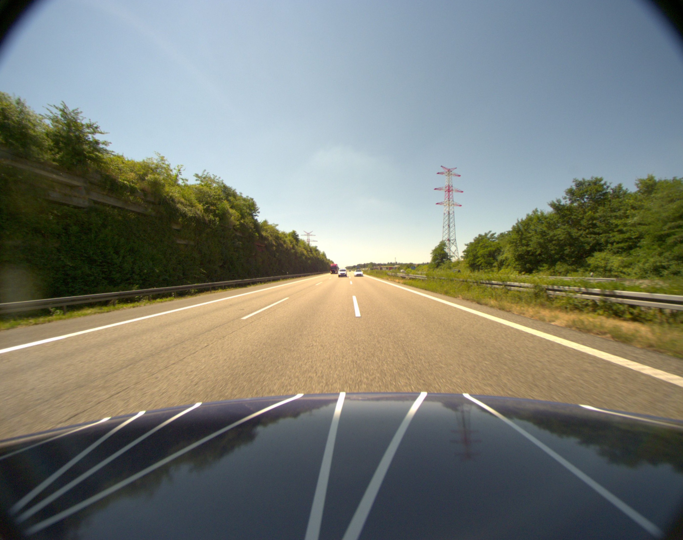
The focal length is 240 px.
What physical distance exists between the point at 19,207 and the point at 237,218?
21.4 meters

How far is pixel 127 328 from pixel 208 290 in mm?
15015

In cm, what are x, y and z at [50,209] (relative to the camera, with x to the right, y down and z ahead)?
(-1450, -312, 1191)

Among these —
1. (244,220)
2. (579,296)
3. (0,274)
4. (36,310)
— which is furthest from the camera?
(244,220)

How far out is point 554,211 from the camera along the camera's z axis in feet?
115

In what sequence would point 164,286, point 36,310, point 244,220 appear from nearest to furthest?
1. point 36,310
2. point 164,286
3. point 244,220

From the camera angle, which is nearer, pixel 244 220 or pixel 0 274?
pixel 0 274

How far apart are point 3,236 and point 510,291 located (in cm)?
2113

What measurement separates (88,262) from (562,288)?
21496mm

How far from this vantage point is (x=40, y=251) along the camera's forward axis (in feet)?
36.5

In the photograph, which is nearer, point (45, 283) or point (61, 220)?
point (45, 283)

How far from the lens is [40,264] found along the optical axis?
35.6ft

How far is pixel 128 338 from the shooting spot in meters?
6.31

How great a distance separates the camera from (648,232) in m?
22.9

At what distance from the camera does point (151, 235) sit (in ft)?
57.9

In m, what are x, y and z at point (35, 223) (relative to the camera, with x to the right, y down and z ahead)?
(-14.00, -2.25, 10.91)

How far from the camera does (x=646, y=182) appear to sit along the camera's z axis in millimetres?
24882

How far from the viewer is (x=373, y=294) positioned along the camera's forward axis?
14851 millimetres

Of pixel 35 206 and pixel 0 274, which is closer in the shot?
pixel 0 274

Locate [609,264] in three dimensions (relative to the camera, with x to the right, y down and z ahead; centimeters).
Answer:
(3004, -90, 2706)

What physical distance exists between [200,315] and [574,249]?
41.4 m

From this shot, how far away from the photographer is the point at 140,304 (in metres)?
13.1

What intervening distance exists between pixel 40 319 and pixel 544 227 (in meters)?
50.7
